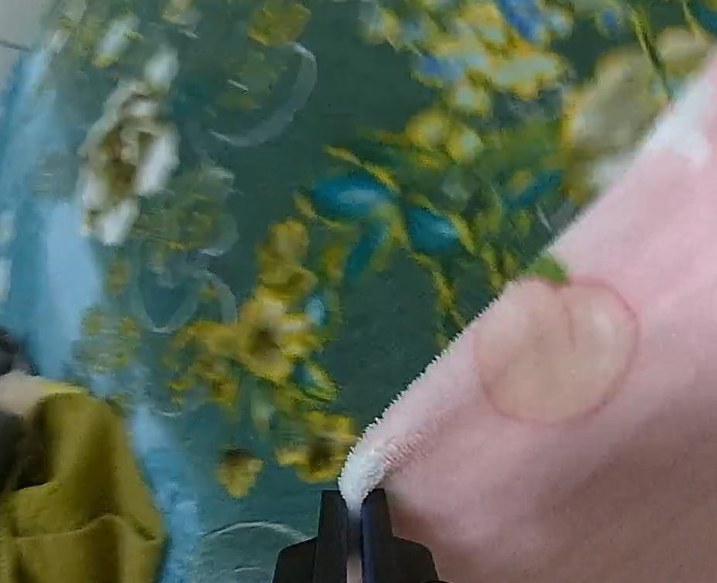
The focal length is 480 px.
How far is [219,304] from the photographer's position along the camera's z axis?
23.9cm

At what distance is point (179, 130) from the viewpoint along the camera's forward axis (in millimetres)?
285

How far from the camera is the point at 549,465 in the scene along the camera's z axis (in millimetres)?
121

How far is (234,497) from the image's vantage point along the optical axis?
22.0cm

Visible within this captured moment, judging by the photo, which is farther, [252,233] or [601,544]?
[252,233]

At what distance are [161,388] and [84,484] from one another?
91 millimetres

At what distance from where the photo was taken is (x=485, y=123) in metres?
0.168

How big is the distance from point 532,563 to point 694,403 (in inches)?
2.66

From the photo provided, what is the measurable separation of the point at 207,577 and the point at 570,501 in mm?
209

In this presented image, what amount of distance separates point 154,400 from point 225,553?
10.2 cm

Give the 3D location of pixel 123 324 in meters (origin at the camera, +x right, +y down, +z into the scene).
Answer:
(-0.157, 0.017, 0.295)

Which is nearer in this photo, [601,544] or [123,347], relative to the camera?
[601,544]

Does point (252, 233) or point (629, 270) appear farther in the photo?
point (252, 233)

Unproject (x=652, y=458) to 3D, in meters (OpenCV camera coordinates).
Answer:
(0.086, 0.044, 0.113)

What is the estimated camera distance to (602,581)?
112 millimetres

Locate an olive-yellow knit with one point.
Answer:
(68, 531)

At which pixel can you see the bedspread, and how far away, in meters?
(270,173), 0.229 meters

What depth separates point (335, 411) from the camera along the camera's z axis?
0.625 feet

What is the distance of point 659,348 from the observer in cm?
11.5
